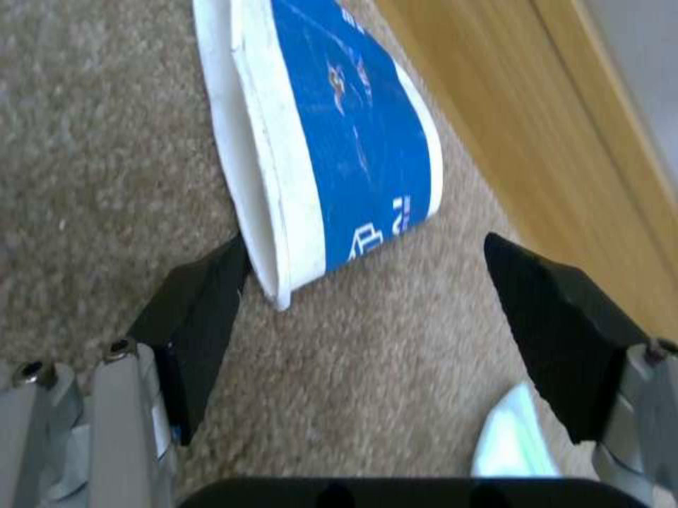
Query: Please tell me whether the spot at pixel [580, 206] or the spot at pixel [613, 64] is farther from the camera.
Result: the spot at pixel [580, 206]
Query: Need depth of the spot at pixel [563, 233] from the camera.
Result: 0.290 m
Query: Give the depth of the spot at pixel [558, 180] relative to the camera.
Result: 0.269 m
Query: Report the depth value at the spot at pixel [657, 322].
Result: 0.296 m
Query: How far from the camera would you say the spot at pixel [569, 238] is?
Result: 0.289 m
Query: How far is the spot at pixel [563, 233] to the spot at pixel [558, 180]?
Result: 0.040 m
Query: How far is the spot at pixel [579, 255] away from the spot at pixel [657, 322]?
Result: 0.083 m
Query: how far is it the spot at pixel [569, 238] to the spot at pixel [613, 64]
Result: 0.108 m
